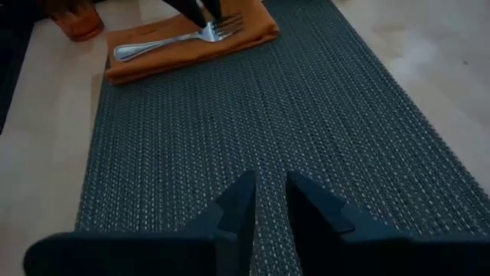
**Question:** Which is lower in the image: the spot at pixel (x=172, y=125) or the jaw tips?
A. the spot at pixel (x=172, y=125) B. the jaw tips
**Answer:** B

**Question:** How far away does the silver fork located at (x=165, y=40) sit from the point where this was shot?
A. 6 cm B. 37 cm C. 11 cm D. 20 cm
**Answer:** B

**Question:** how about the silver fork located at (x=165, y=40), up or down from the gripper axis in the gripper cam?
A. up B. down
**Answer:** A

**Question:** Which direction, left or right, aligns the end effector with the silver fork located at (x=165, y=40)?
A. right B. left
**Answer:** B

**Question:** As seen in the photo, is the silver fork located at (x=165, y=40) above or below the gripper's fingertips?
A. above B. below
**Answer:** A

